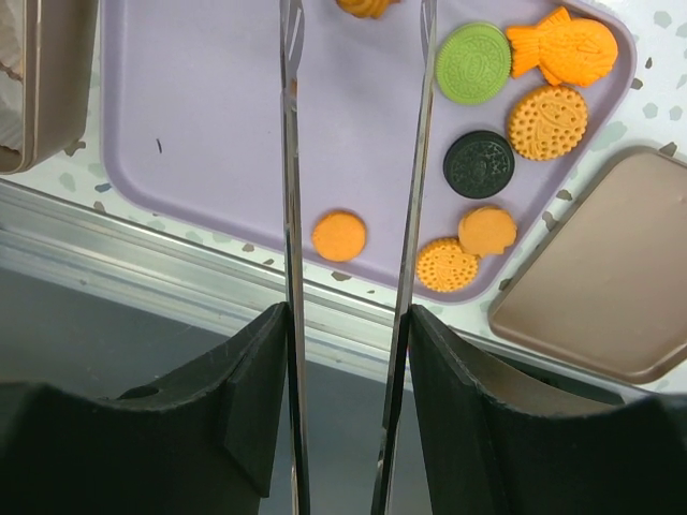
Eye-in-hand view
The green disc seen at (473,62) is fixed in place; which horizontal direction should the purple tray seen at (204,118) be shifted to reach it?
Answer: right
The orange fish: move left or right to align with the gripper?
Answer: left
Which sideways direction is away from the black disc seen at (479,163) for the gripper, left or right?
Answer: left
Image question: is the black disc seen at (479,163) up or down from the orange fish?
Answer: down
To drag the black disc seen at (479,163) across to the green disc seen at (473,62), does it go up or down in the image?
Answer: up
